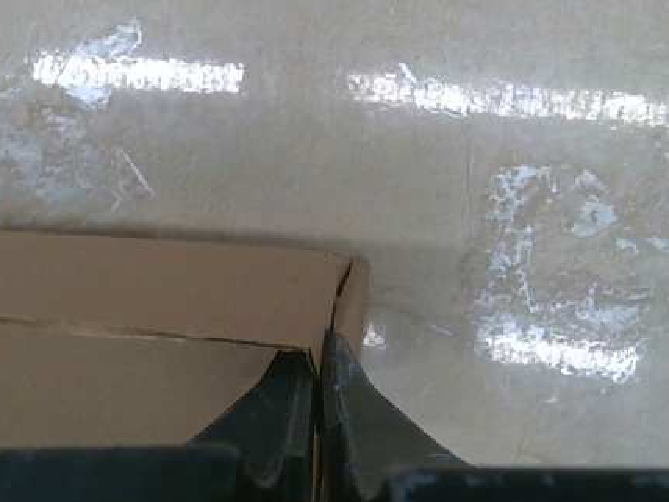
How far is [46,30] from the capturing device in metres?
0.24

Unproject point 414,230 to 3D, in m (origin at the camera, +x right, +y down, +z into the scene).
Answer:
(0.031, -0.008, 0.241)

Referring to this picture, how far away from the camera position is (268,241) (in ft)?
0.82

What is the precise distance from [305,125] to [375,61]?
0.04 m

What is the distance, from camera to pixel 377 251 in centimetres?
24.4

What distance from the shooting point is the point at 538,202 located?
23.3 cm

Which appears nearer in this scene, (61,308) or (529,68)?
(61,308)

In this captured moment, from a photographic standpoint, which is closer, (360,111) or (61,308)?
(61,308)

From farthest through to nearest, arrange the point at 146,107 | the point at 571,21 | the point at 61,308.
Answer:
the point at 146,107, the point at 571,21, the point at 61,308

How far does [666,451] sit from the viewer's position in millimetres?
243

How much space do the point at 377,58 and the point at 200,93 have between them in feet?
0.23

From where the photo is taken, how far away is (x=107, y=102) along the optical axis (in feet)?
0.81

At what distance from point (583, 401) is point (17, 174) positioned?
0.25m

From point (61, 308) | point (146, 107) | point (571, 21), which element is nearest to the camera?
point (61, 308)

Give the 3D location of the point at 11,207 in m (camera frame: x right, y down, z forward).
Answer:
(-0.138, -0.019, 0.260)

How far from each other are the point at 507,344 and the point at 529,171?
0.07 metres

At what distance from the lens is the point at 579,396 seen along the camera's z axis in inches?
9.59

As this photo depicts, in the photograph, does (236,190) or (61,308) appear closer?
(61,308)

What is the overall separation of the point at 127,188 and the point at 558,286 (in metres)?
0.18

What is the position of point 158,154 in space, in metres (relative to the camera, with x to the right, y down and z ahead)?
(-0.071, -0.039, 0.248)

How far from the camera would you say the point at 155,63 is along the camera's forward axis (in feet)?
0.80

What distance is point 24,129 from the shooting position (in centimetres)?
25.3

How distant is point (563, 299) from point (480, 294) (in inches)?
1.24
